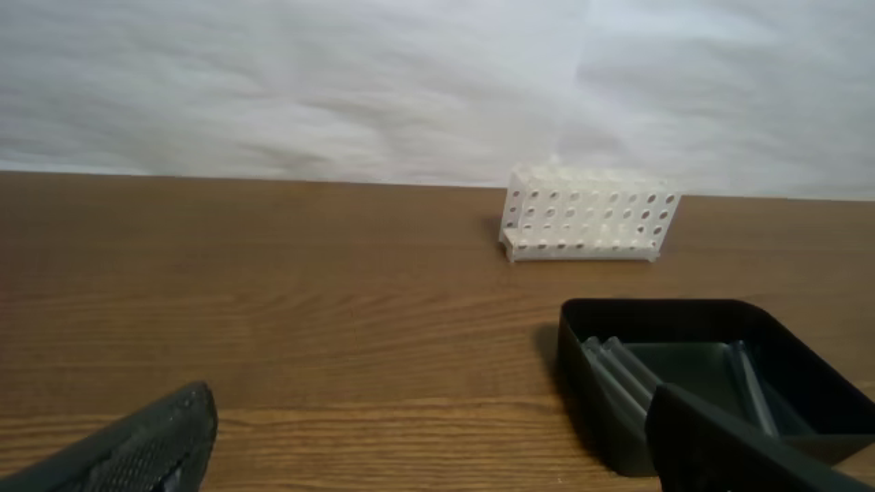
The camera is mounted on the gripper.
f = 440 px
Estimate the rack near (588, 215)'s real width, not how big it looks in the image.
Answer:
I'd estimate 99 millimeters.
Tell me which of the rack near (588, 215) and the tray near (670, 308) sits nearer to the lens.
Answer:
The closer one is the tray.
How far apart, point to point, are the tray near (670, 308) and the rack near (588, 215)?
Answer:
~140 millimeters
